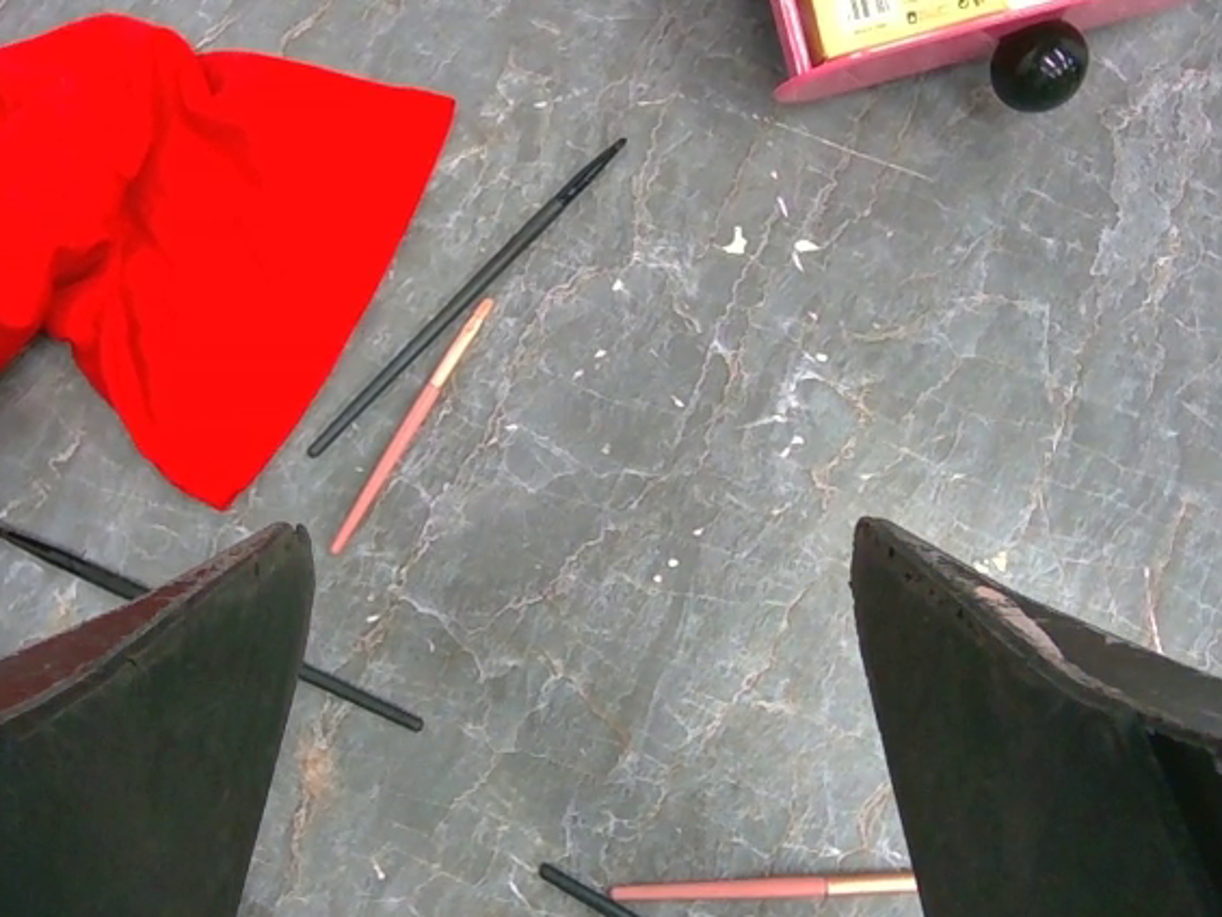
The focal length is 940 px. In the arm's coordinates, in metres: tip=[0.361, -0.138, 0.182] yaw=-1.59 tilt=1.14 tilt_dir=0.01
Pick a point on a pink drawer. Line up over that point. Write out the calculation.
Pink drawer: pixel (846, 76)
Going straight down, the gripper lands at: (613, 611)
Error right in the image: about 0.084 m
Error up in the image: about 0.175 m
Image right, in the arm's axes = (cos(yaw), sin(yaw)) = (cos(-1.59), sin(-1.59)) = (-0.019, -1.000)
Image up, in the arm's axes = (-sin(yaw), cos(yaw)) = (1.000, -0.019)
Move = error right * image right + error up * image up = 0.084 * (-0.019, -1.000) + 0.175 * (1.000, -0.019) = (0.173, -0.087) m
Goal = tip + move = (0.361, -0.138) + (0.173, -0.087) = (0.534, -0.225) m
Distance to move = sqrt(0.173^2 + (-0.087)^2) = 0.194 m
Lined up before the move (within 0.02 m)? 0.194 >= 0.02, so no
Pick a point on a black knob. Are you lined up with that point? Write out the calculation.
Black knob: pixel (1043, 57)
Going straight down, the gripper lands at: (613, 611)
Error right in the image: about 0.146 m
Error up in the image: about 0.174 m
Image right, in the arm's axes = (cos(yaw), sin(yaw)) = (cos(-1.59), sin(-1.59)) = (-0.019, -1.000)
Image up, in the arm's axes = (-sin(yaw), cos(yaw)) = (1.000, -0.019)
Move = error right * image right + error up * image up = 0.146 * (-0.019, -1.000) + 0.174 * (1.000, -0.019) = (0.171, -0.149) m
Goal = tip + move = (0.361, -0.138) + (0.171, -0.149) = (0.532, -0.287) m
Distance to move = sqrt(0.171^2 + (-0.149)^2) = 0.227 m
Lined up (within 0.02 m)? 0.227 >= 0.02, so no
